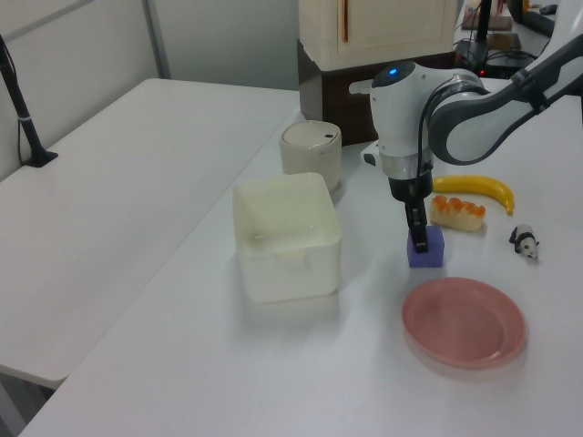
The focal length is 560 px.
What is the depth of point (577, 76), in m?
0.740
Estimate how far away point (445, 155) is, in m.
0.802
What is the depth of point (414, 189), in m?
0.944
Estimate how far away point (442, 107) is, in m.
0.801
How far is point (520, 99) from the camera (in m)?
0.752
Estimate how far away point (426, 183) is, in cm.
94.6
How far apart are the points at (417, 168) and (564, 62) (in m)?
0.267
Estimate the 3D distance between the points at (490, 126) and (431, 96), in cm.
12.1
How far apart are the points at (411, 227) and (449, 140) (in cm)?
21.7
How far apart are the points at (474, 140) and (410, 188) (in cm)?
18.7
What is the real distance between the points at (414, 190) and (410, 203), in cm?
2.7
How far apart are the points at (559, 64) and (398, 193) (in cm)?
32.6
